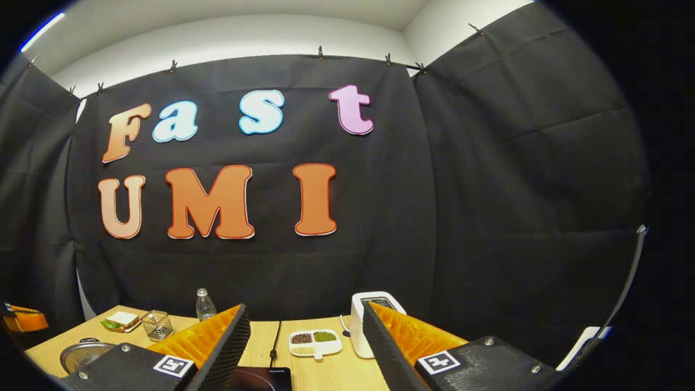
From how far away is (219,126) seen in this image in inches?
32.23

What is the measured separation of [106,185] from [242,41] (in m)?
1.21

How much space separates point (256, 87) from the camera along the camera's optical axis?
88.7 cm

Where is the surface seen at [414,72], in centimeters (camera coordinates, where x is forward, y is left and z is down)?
(118.0, -44.5, -83.6)

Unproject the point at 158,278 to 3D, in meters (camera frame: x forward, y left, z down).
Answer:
(0.655, 0.761, 0.391)

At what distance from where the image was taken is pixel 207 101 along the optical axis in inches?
32.04

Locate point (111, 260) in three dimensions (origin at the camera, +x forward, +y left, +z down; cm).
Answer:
(56.2, 100.8, 31.7)

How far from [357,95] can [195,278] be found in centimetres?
116.5

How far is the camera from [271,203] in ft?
2.75

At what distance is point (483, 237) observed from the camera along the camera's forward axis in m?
0.81

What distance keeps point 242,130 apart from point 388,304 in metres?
0.88

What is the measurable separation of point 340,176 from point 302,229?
286mm

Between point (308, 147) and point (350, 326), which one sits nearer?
point (350, 326)

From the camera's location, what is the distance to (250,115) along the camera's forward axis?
2.824ft

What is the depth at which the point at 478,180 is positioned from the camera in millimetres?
860

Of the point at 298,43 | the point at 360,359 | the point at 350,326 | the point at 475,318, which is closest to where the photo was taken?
the point at 360,359

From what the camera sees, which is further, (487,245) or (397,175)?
(397,175)

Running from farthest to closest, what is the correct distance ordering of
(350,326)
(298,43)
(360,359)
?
(298,43), (350,326), (360,359)

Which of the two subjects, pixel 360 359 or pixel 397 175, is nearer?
pixel 360 359

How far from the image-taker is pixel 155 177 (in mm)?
703

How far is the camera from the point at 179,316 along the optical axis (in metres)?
0.66

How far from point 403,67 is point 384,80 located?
220mm

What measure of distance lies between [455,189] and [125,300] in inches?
64.26
